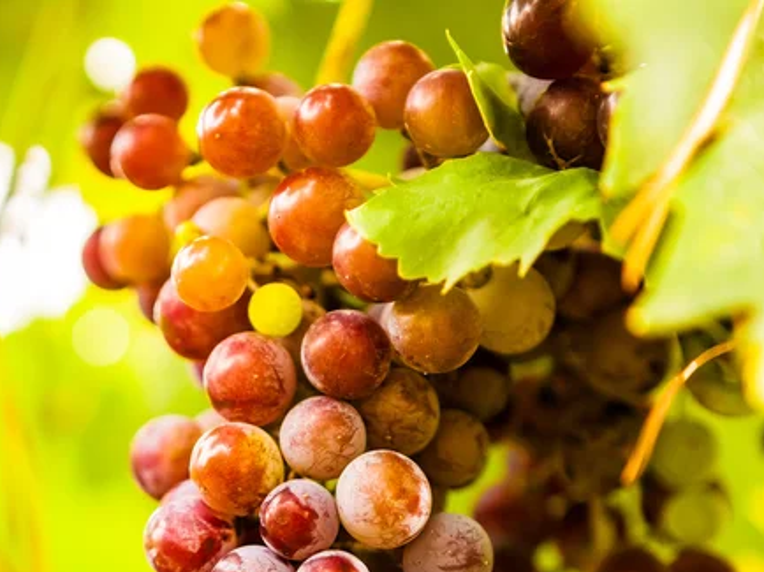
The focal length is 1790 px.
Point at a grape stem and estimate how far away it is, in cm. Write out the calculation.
Pixel: (662, 410)
Edge pixels: (620, 481), (720, 342)
Span in pixels = sqrt((720 - 620)^2 + (481 - 342)^2) = 171 px
Physical span: about 2.8 cm
Distance from the camera = focal length * physical span / span in pixels = 1790 * 2.8 / 171 = 29.3 cm
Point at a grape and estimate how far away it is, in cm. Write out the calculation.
Pixel: (382, 498)
Edge pixels: (367, 453), (402, 544)
Span in pixels = sqrt((402 - 367)^2 + (544 - 453)^2) = 97 px
Physical span: about 1.6 cm
Distance from the camera = focal length * physical span / span in pixels = 1790 * 1.6 / 97 = 29.5 cm
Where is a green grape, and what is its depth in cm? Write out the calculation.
Pixel: (685, 453)
Edge pixels: (661, 479), (706, 426)
Span in pixels = sqrt((706 - 661)^2 + (479 - 426)^2) = 70 px
Physical span: about 1.5 cm
Distance from the camera = focal length * physical span / span in pixels = 1790 * 1.5 / 70 = 38.4 cm
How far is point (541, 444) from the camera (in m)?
0.376
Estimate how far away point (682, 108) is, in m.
0.271
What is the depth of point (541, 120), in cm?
30.5
